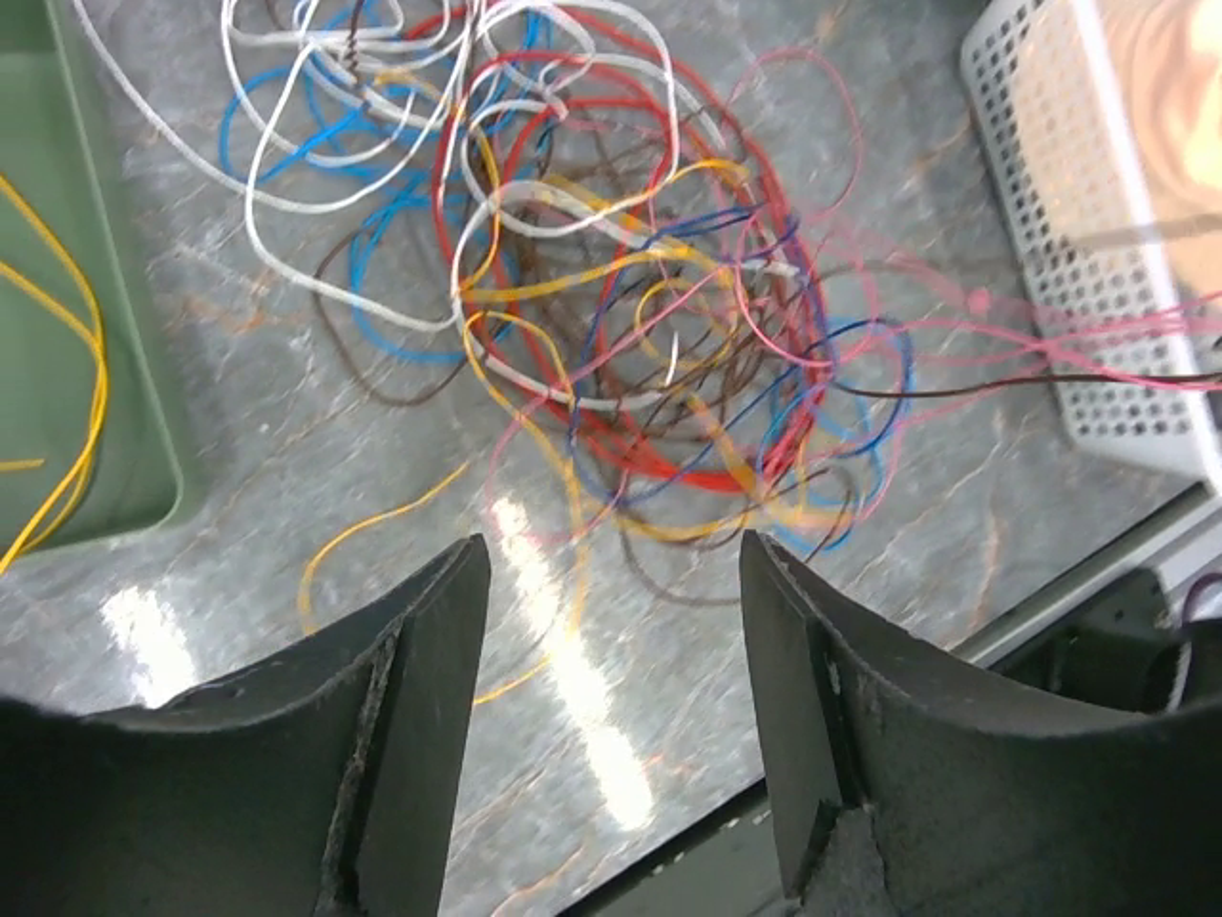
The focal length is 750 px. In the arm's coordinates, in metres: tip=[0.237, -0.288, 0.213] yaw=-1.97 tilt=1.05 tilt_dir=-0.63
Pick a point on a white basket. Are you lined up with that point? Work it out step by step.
White basket: pixel (1165, 430)
Spot straight below the gripper: (452, 556)
Offset right in the picture ≈ 0.365 m
Offset up in the picture ≈ 0.065 m
Picture right, in the arm's axes = (cos(yaw), sin(yaw)) = (cos(-1.97), sin(-1.97)) = (-0.389, -0.921)
Picture up, in the arm's axes = (-sin(yaw), cos(yaw)) = (0.921, -0.389)
Move = offset right × picture right + offset up × picture up = 0.365 × (-0.389, -0.921) + 0.065 × (0.921, -0.389) = (-0.082, -0.361) m
Goal = tip + move = (0.237, -0.288) + (-0.082, -0.361) = (0.155, -0.649) m
Distance to move = √((-0.082)² + (-0.361)²) = 0.370 m
Lined up (within 0.02 m)? 0.370 ≥ 0.02, so no
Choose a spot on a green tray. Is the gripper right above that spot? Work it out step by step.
Green tray: pixel (58, 148)
Spot straight below the gripper: (452, 556)
Offset right in the picture ≈ -0.157 m
Offset up in the picture ≈ 0.156 m
Picture right, in the arm's axes = (cos(yaw), sin(yaw)) = (cos(-1.97), sin(-1.97)) = (-0.389, -0.921)
Picture up, in the arm's axes = (-sin(yaw), cos(yaw)) = (0.921, -0.389)
Move = offset right × picture right + offset up × picture up = -0.157 × (-0.389, -0.921) + 0.156 × (0.921, -0.389) = (0.205, 0.084) m
Goal = tip + move = (0.237, -0.288) + (0.205, 0.084) = (0.442, -0.204) m
Distance to move = √(0.205² + 0.084²) = 0.222 m
Lined up (within 0.02 m)? 0.222 ≥ 0.02, so no
